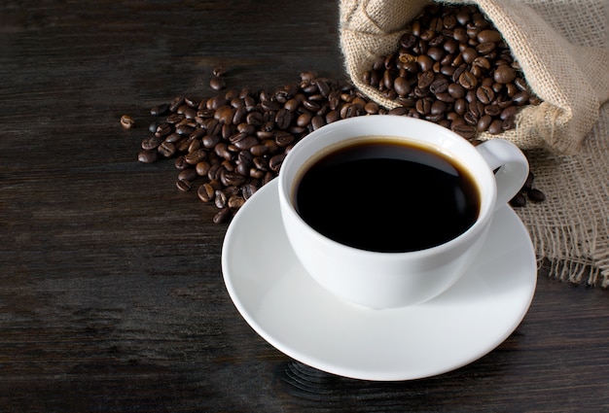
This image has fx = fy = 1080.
Checking: how far is the pile of coffee beans near (245, 134) from my camera right now? Give it in millimetres. A rough figure will do. Use a full sentence.
Seen from the camera, the pile of coffee beans near (245, 134) lies at a depth of 657 millimetres.
Checking: how far is the black coffee from my camera right now? Give it in millimetres. A rough figure will do. Use a full sentence.
Seen from the camera, the black coffee lies at a depth of 503 millimetres.
Checking: how far is the white coffee cup near (397, 266) from my camera right now? Give it in millimetres. A rough figure will do. Use a full sentence.
Seen from the camera, the white coffee cup near (397, 266) lies at a depth of 464 millimetres.
Checking: how far is pixel (590, 120) from my camera right now? Give it in millimetres. A rough figure will do. Use a full sentence.
Seen from the camera, pixel (590, 120) lies at a depth of 641 millimetres.
Checking: how far is the white saucer from my camera right now? Give it in millimetres. A rough figure will do. Use a full sentence.
Seen from the camera, the white saucer lies at a depth of 493 millimetres.
Checking: how far is the rim of cup near (340, 142) from my camera right now? Give it in millimetres. A rough figure will do. Use a full sentence.
Seen from the camera, the rim of cup near (340, 142) lies at a depth of 528 millimetres.
Taking depth into account, what's the distance between the white saucer near (368, 328) and the white coffee cup near (397, 266)? Give it in millimetres. A rough figure will do. Use a full sentence.
The real-world distance between the white saucer near (368, 328) and the white coffee cup near (397, 266) is approximately 43 millimetres.
